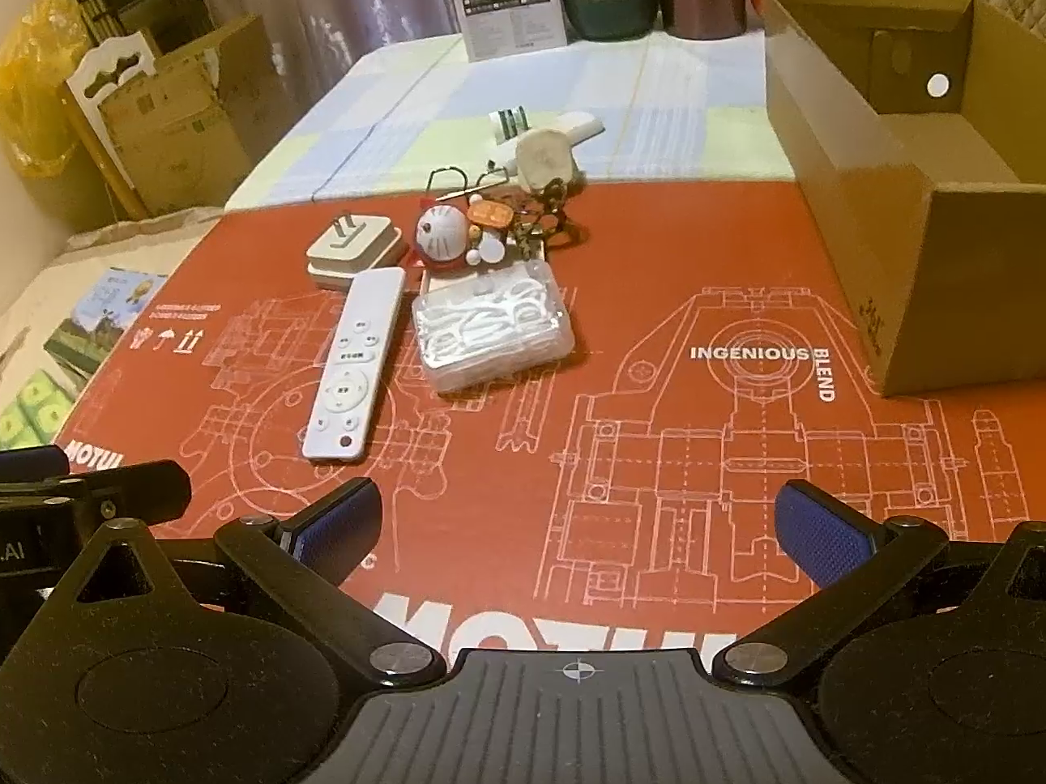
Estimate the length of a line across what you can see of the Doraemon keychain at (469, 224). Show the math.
True size ≈ 6.1 cm
Endpoints: (421, 213), (506, 233)
Apparent size = sqrt((506 - 421)^2 + (233 - 213)^2) = 87 px
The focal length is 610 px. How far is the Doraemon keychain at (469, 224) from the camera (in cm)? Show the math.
Distance = focal length * true size / apparent size = 610 * 6.1 / 87 = 42.8 cm
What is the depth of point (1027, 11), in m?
0.58
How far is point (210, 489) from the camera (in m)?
0.32
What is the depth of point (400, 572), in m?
0.27
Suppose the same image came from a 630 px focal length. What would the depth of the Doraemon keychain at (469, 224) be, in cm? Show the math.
Distance = focal length * true size / apparent size = 630 * 6.1 / 87 = 44.2 cm
